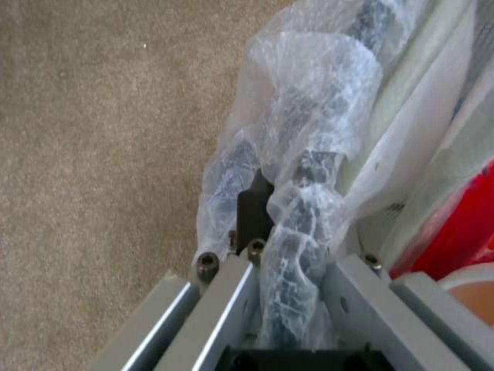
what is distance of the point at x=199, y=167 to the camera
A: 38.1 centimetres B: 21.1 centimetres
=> A: 38.1 centimetres
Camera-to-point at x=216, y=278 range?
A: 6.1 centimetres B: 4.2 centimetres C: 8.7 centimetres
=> C: 8.7 centimetres
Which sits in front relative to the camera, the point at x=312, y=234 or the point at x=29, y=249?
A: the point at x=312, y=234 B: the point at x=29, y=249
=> A: the point at x=312, y=234
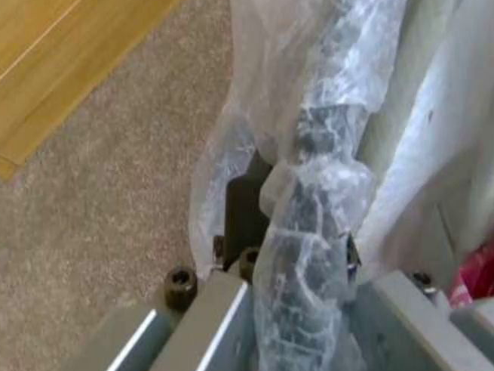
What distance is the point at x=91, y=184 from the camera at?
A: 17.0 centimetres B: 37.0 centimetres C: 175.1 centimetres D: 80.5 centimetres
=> B: 37.0 centimetres
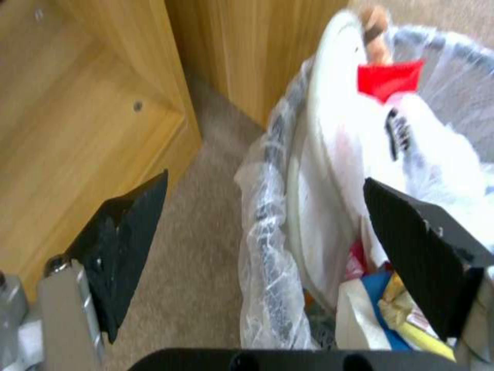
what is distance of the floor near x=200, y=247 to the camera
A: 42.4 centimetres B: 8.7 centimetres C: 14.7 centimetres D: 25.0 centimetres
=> A: 42.4 centimetres
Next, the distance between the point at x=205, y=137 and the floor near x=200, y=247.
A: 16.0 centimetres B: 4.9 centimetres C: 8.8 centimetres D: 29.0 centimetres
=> A: 16.0 centimetres
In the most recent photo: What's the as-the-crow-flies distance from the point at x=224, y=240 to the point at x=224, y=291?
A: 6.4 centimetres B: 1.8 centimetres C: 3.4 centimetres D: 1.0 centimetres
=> A: 6.4 centimetres
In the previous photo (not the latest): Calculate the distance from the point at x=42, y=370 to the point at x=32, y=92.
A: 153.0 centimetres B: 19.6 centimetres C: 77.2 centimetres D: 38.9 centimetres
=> B: 19.6 centimetres
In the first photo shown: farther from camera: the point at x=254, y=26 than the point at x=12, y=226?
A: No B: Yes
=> B: Yes
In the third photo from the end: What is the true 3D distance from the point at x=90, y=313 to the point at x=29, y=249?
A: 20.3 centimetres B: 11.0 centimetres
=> B: 11.0 centimetres
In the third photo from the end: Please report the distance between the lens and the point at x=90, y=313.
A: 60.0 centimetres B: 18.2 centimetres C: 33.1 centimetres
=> C: 33.1 centimetres
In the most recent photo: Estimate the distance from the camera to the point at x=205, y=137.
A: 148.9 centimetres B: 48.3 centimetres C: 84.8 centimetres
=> B: 48.3 centimetres
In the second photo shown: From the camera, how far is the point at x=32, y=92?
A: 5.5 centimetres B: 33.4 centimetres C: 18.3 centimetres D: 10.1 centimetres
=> B: 33.4 centimetres
